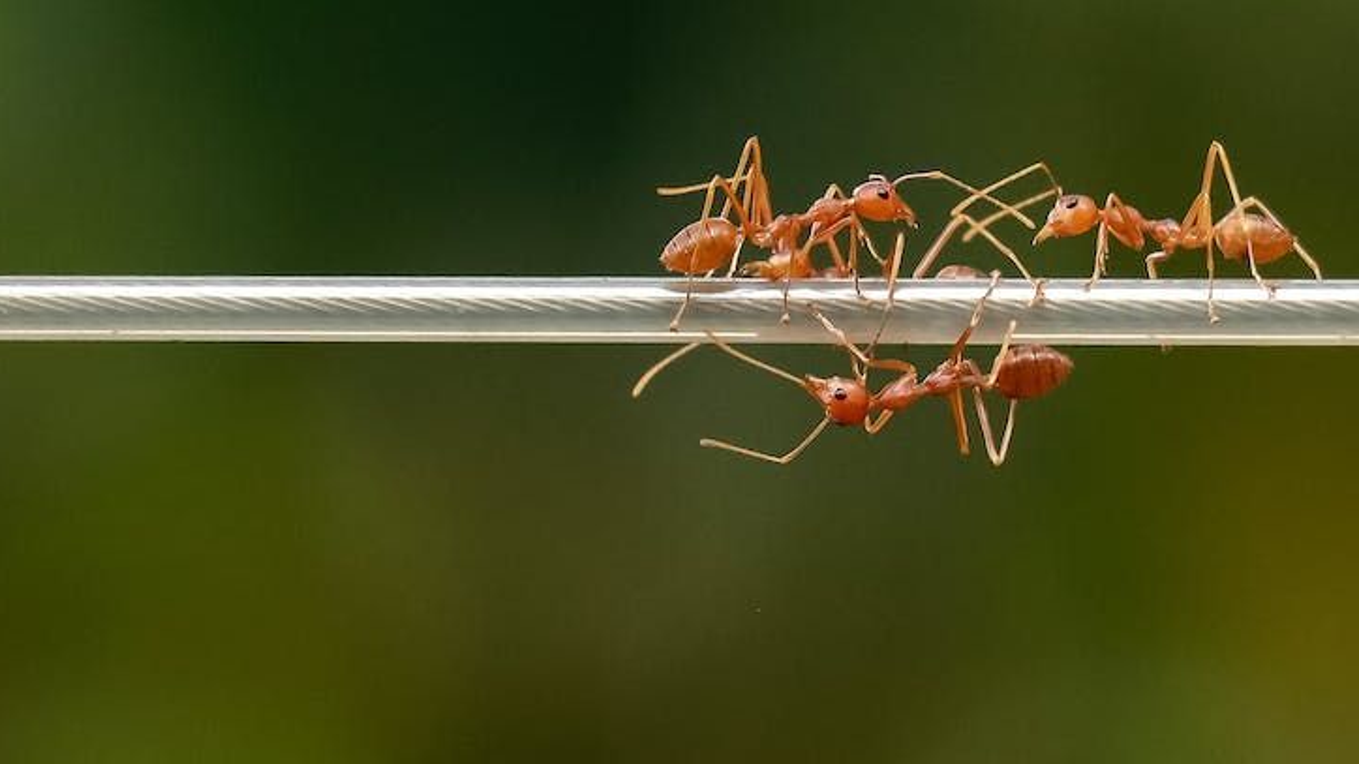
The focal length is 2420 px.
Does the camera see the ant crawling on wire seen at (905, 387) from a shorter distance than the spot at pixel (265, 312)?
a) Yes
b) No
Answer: b
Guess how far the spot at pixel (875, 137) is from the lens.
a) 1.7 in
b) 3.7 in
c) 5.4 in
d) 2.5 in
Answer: b
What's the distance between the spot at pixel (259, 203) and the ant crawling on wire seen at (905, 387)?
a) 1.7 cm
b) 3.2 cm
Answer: b
